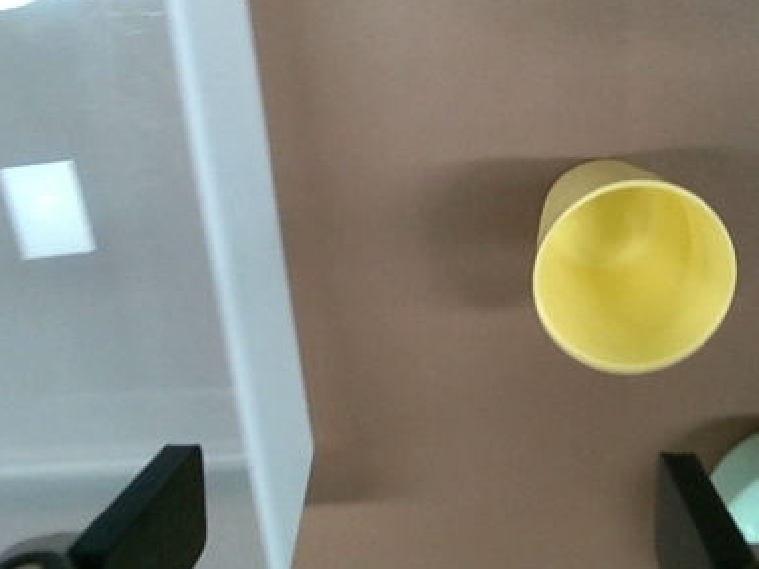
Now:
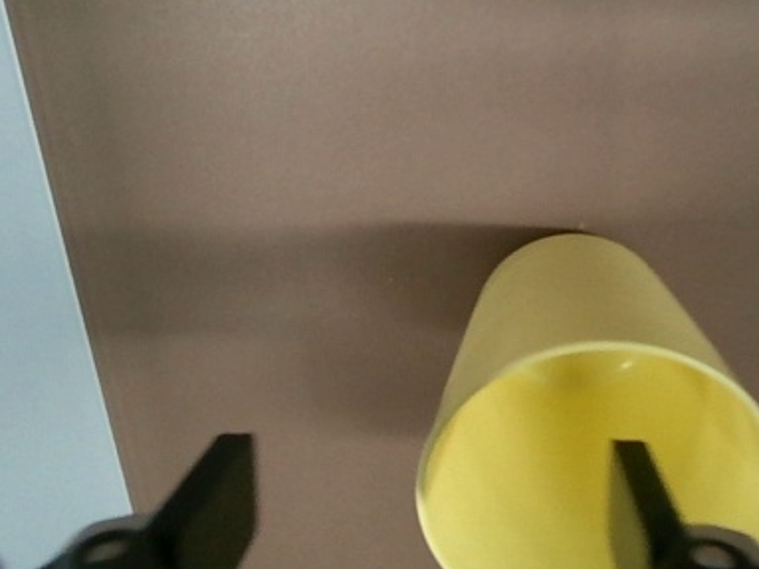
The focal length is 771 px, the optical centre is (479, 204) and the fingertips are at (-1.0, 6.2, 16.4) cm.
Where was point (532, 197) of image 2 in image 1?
[575, 138]
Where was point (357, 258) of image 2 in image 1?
[464, 184]
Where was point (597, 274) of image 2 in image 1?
[623, 169]
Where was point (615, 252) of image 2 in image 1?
[630, 166]
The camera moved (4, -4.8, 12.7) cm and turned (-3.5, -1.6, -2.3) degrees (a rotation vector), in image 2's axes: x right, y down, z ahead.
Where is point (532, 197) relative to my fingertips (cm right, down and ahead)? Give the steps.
Same point in image 1: (575, 138)
Lens distortion: small
With the camera's turn undone = (575, 138) rotated by (3.5, 1.6, 2.3) degrees = (601, 94)
Shift in y = 94 − 197 = -103 px
Pixels from centre = 94 − 204 = -110 px
Depth = (focal length × move down − pixels from centre × move ahead) ÷ shift = (771 × (-4.8) − (-110) × 12.7) ÷ (-103) = (-3700.8 − (-1397)) ÷ (-103) = -2303.8 ÷ (-103) = 22.4 cm
Right of the camera = (x − centre x) × depth ÷ focal length = (532 − 479) × 22.4 ÷ 771 = 1.5 cm
Down from the camera = (y − centre y) × depth ÷ focal length = (197 − 204) × 22.4 ÷ 771 = -0.2 cm
Offset = (right, down, depth) − fingertips = (1.5, -0.2, 22.4) − (-1.0, 6.2, 16.4) = (2.5, -6.4, 6.0) cm
Between the fingers? no
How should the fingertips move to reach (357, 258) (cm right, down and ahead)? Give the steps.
Same point in image 1: (464, 184)
Lens distortion: small
With the camera's turn undone = (464, 184) rotated by (3.5, 1.6, 2.3) degrees = (487, 137)
Shift in x = 487 − 357 = 130 px
Pixels from centre = 487 − 479 = 8 px
Depth = (focal length × move right − pixels from centre × move ahead) ÷ shift = (771 × 4 − 8 × 12.7) ÷ 130 = (3084 − 101.6) ÷ 130 = 2982.4 ÷ 130 = 22.9 cm
Right of the camera = (x − centre x) × depth ÷ focal length = (357 − 479) × 22.9 ÷ 771 = -3.6 cm
Down from the camera = (y − centre y) × depth ÷ focal length = (258 − 204) × 22.9 ÷ 771 = 1.6 cm
Offset = (right, down, depth) − fingertips = (-3.6, 1.6, 22.9) − (-1.0, 6.2, 16.4) = (-2.6, -4.6, 6.5) cm
Between the fingers? no
